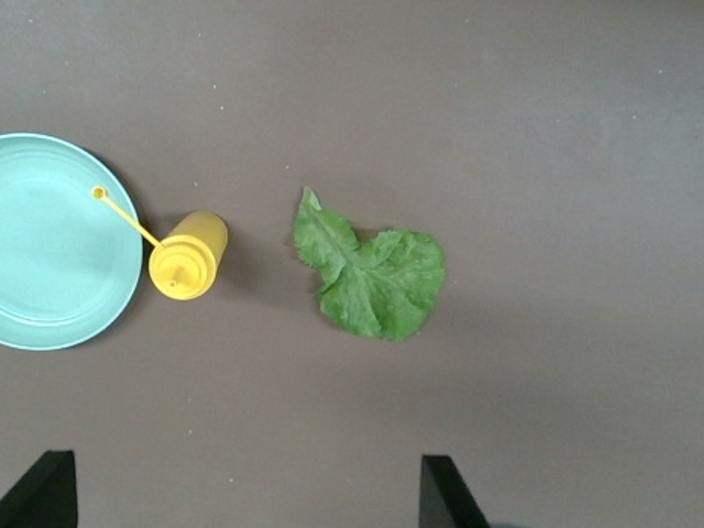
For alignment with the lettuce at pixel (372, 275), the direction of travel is right.
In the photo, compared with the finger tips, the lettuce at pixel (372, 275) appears higher.
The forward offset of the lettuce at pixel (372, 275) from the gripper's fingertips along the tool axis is 39.2 cm.
